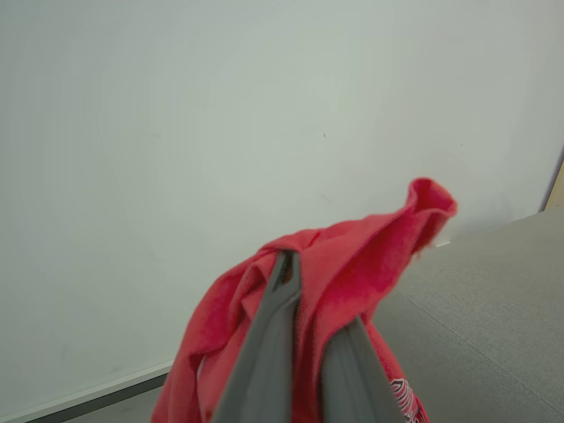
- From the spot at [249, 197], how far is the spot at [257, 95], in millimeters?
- 217 millimeters
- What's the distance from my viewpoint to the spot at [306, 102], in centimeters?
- 65.0 centimeters
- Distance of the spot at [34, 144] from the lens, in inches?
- 18.5 inches
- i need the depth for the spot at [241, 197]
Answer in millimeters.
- 659 millimeters
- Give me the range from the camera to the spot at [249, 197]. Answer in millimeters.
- 667 millimeters
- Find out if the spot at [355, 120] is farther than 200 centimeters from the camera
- no
